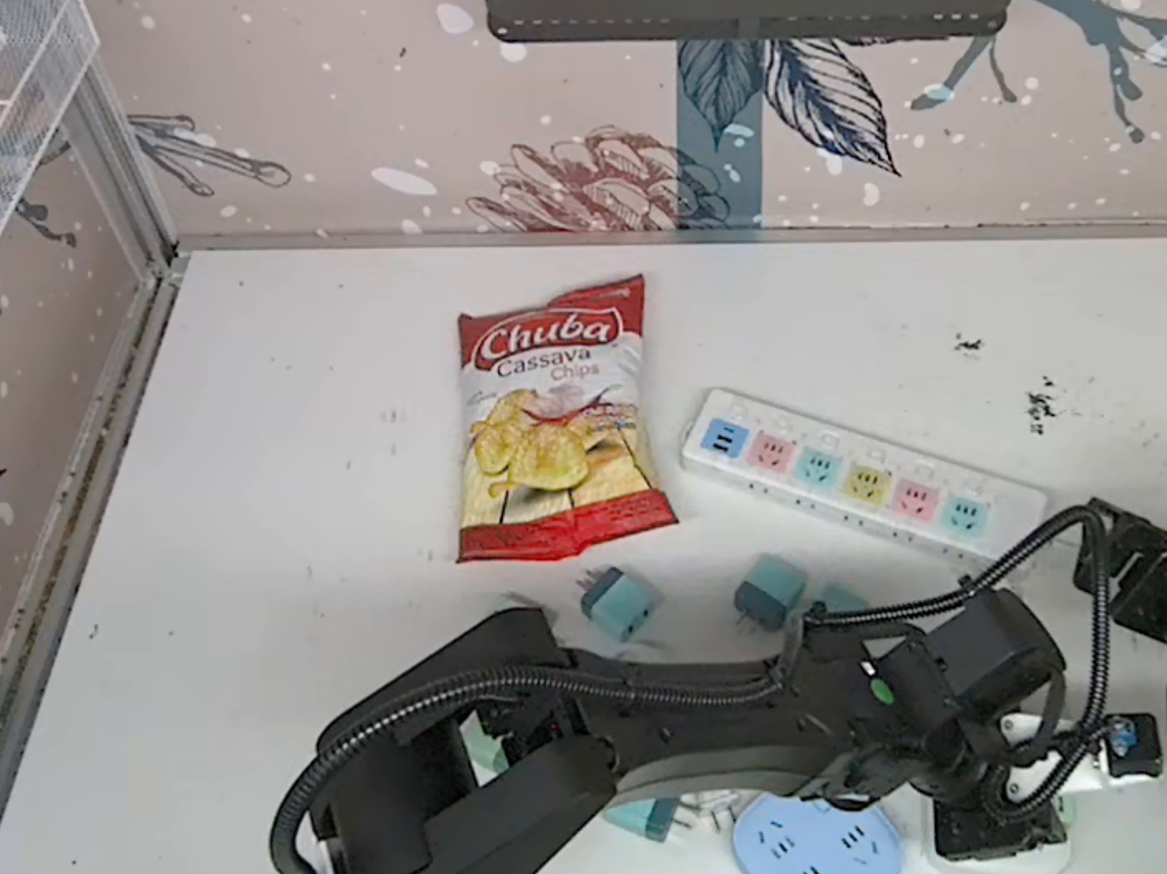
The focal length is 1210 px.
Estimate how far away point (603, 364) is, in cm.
106.5
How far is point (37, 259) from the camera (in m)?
1.097
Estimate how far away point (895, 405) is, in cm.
109.9
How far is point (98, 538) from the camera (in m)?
1.023
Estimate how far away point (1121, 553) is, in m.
0.812
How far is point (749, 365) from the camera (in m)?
1.123
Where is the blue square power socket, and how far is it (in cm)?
(815, 866), 81.3 cm
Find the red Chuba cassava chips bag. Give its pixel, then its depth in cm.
(558, 450), 100.9 cm
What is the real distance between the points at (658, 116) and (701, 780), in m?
0.747
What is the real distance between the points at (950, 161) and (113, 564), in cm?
86.0
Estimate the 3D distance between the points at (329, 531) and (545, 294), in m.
0.312
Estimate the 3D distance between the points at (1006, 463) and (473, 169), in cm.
59.3
